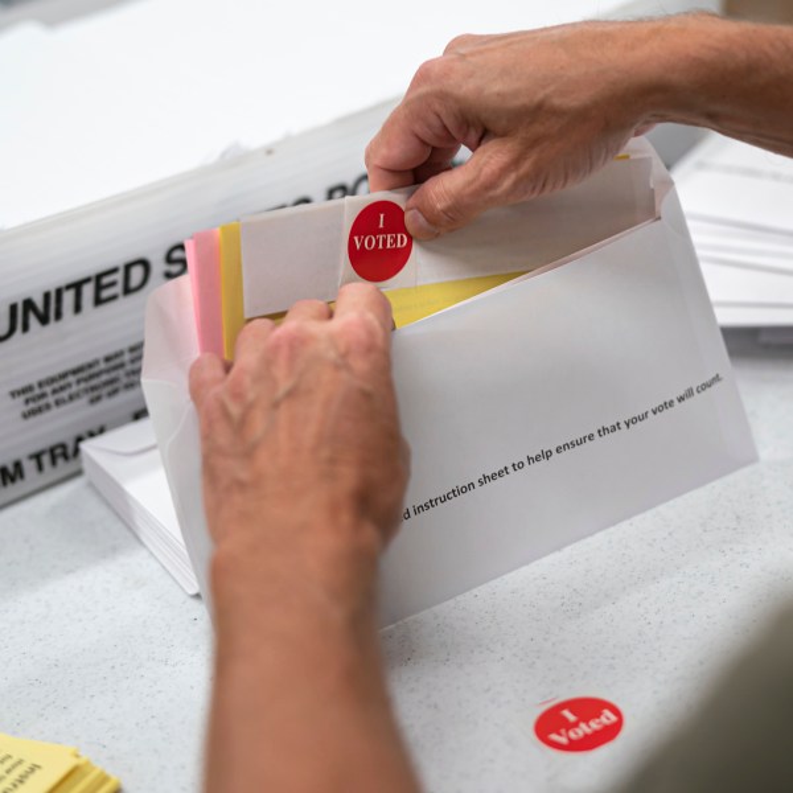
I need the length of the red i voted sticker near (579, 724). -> 33 millimeters
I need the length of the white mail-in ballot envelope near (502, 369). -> 240 millimeters
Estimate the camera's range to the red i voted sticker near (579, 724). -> 630 millimeters
